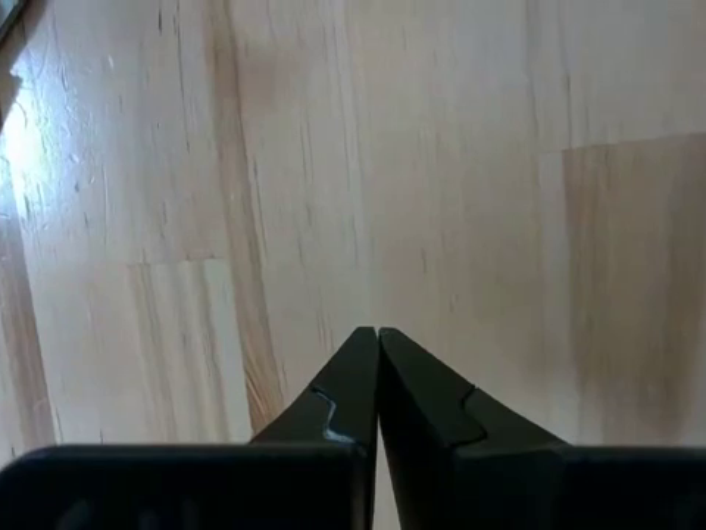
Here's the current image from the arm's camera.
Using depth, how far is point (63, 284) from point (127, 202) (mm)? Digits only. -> 43
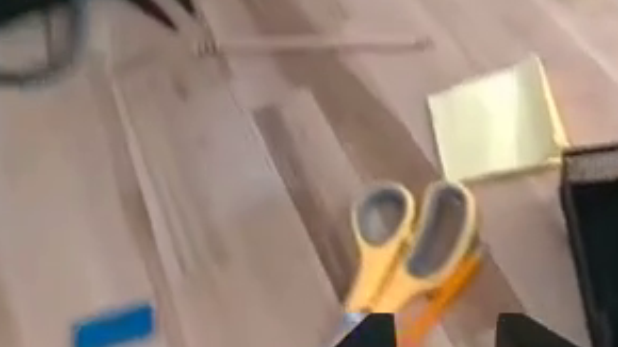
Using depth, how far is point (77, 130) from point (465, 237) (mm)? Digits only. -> 301
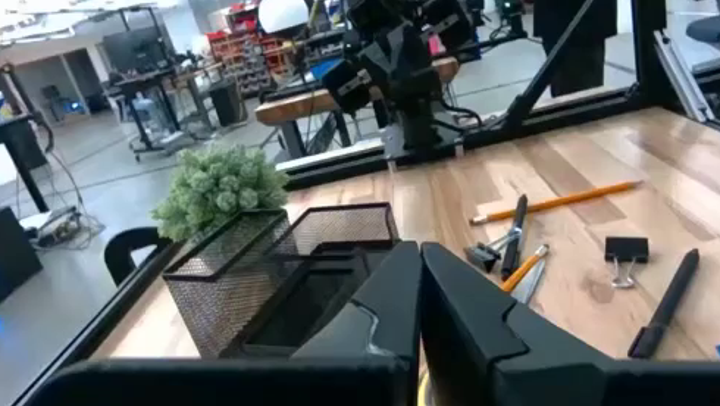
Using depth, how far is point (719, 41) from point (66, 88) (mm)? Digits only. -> 5509
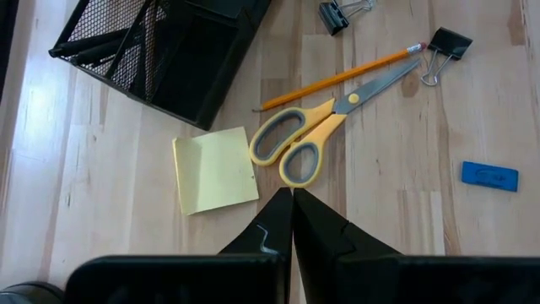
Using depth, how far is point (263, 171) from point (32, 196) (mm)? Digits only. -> 263
